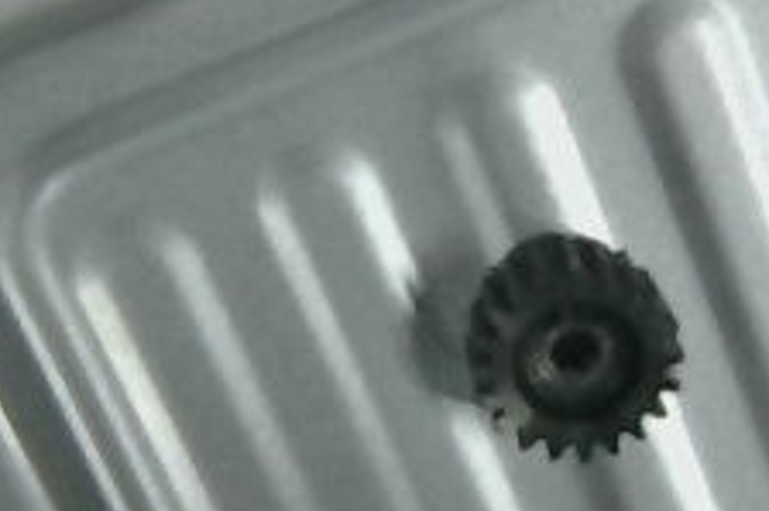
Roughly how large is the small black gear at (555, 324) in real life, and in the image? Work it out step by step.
Real size ≈ 2.2 cm
Edges: (509, 255), (629, 434)
Size in the image = sqrt((629 - 509)^2 + (434 - 255)^2) = 216 px
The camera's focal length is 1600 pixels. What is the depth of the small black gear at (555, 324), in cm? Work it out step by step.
Distance from the camera = focal length * real size / size in the image = 1600 * 2.2 / 216 = 16.3 cm
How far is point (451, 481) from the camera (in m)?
0.171
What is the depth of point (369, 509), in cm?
17.1
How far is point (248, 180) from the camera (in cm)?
16.2
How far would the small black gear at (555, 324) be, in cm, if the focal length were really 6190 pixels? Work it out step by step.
Distance from the camera = focal length * real size / size in the image = 6190 * 2.2 / 216 = 63.0 cm
